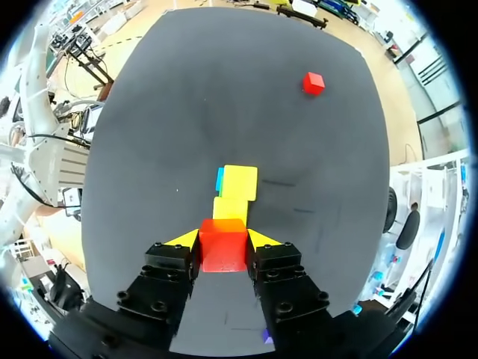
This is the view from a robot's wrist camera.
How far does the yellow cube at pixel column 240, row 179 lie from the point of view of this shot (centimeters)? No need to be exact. It's roughly 14 cm from the lens.
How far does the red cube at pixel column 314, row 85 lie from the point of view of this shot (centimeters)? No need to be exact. It's roughly 22 cm from the lens.
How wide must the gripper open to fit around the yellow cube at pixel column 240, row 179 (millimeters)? I'd say 30 mm.
